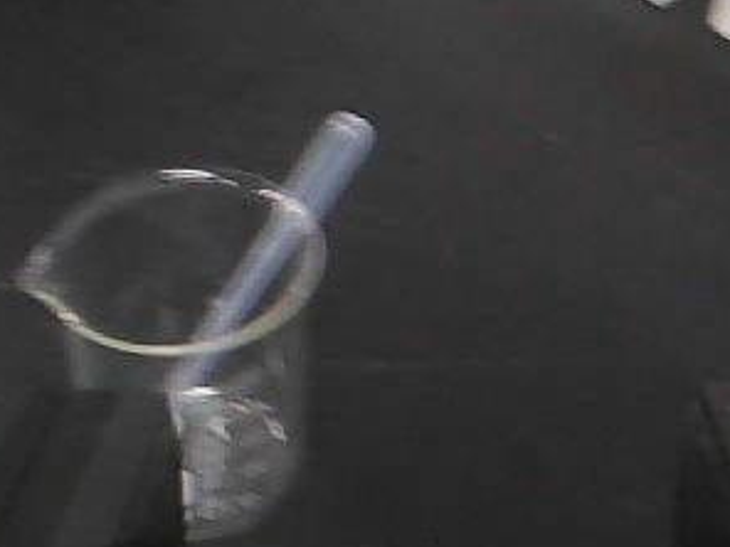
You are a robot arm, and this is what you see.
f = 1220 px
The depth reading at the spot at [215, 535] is 16.0 inches.
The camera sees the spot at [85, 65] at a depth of 24.3 inches.
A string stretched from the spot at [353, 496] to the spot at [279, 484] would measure 1.4 inches.
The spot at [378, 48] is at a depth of 25.3 inches.
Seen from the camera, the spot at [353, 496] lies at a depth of 16.8 inches.
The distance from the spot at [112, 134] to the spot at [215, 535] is 9.3 inches.
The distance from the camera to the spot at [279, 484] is 15.9 inches.
